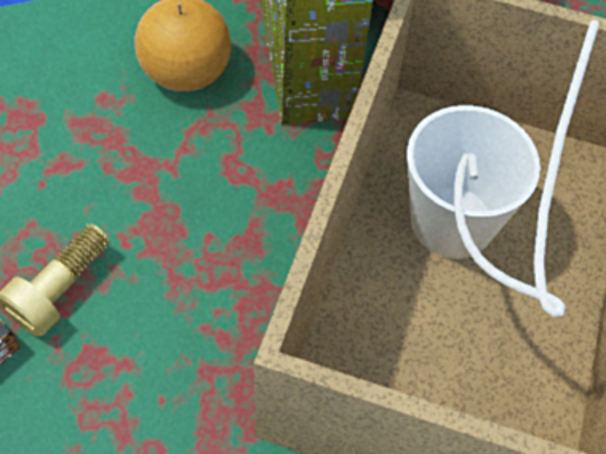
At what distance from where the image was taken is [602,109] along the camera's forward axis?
2.199ft

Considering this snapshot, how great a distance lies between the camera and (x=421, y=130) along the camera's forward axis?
60.8cm

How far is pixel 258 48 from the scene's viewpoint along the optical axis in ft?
2.43

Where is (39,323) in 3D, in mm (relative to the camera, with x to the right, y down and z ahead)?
(-162, 59, 590)

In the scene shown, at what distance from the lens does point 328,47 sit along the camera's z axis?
634 mm

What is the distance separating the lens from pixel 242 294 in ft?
2.08

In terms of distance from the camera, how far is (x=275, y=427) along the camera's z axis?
559mm

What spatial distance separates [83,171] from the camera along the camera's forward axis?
2.226 feet

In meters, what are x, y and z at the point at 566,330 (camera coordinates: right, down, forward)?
(0.175, 0.068, 0.628)

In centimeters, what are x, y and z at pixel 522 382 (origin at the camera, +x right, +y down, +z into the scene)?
(14.0, 9.9, 60.9)

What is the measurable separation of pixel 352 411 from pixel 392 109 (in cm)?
28.8

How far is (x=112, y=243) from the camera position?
0.65 meters

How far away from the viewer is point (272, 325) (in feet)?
1.62
